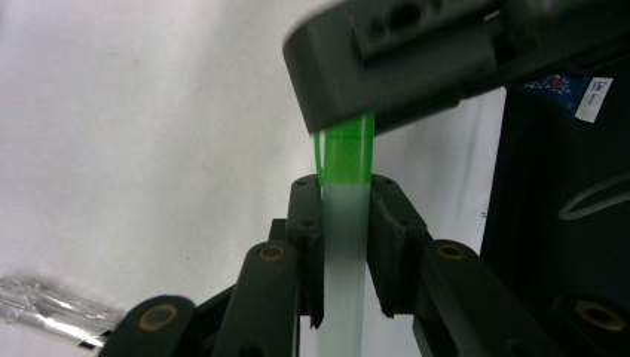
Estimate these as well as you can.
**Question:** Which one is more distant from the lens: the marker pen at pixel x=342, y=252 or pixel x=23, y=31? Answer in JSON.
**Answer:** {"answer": "pixel x=23, y=31"}

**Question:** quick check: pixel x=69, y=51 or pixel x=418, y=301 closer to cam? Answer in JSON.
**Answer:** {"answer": "pixel x=418, y=301"}

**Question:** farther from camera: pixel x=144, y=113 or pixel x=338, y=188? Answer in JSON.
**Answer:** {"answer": "pixel x=144, y=113"}

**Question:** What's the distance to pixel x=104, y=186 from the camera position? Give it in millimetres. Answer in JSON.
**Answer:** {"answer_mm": 140}

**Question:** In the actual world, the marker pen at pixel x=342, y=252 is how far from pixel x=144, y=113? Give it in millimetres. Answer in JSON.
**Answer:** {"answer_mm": 111}

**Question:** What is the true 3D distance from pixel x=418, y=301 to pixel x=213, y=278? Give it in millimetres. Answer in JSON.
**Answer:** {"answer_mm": 100}

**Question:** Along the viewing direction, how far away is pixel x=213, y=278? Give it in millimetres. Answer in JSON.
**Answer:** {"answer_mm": 145}

